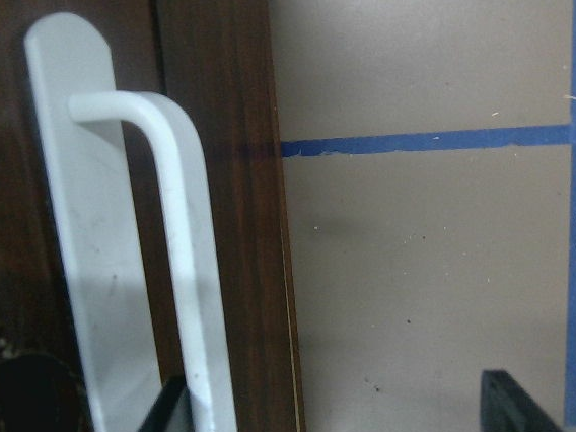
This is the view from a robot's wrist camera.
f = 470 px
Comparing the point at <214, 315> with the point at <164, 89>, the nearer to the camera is the point at <214, 315>.
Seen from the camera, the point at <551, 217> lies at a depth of nine inches.
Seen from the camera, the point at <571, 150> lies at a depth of nine inches.
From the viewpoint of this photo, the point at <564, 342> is ten inches away.
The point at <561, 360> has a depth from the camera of ten inches.
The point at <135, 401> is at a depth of six inches.
